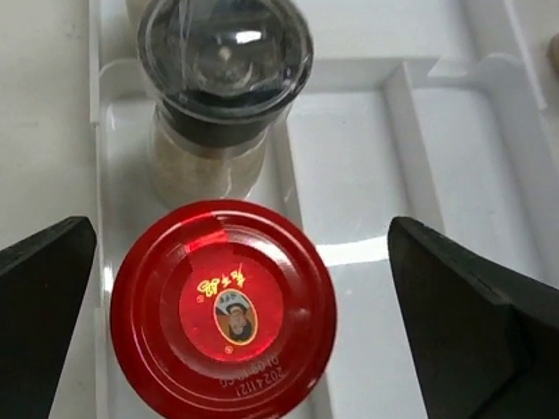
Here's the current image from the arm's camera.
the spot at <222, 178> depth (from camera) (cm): 24.8
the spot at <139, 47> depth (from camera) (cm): 17.6
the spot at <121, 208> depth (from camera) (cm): 29.0
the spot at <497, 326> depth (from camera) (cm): 8.4
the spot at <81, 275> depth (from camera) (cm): 14.2
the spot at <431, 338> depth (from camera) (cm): 11.7
